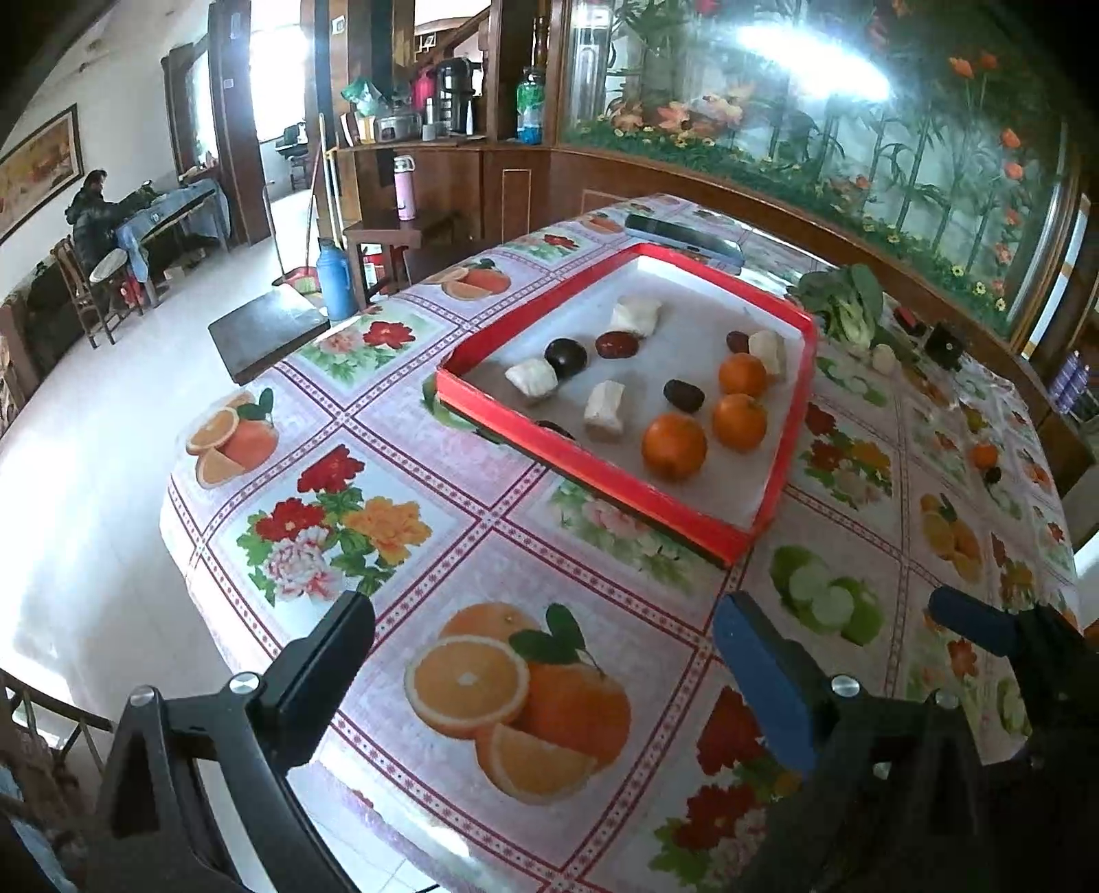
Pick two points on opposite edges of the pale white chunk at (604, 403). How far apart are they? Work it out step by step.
Actual size ~ 3.3 cm
Edge pixels: (603, 439), (605, 381)
Apparent size = sqrt((605 - 603)**2 + (439 - 381)**2) = 58 px
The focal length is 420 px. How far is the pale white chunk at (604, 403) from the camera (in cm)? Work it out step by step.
Depth = focal length * actual size / apparent size = 420 * 3.3 / 58 = 23.9 cm
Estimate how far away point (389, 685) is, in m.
0.14
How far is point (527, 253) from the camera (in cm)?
39.0
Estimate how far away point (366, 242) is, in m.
1.26
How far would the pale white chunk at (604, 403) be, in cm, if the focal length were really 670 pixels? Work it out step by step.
Depth = focal length * actual size / apparent size = 670 * 3.3 / 58 = 38.1 cm
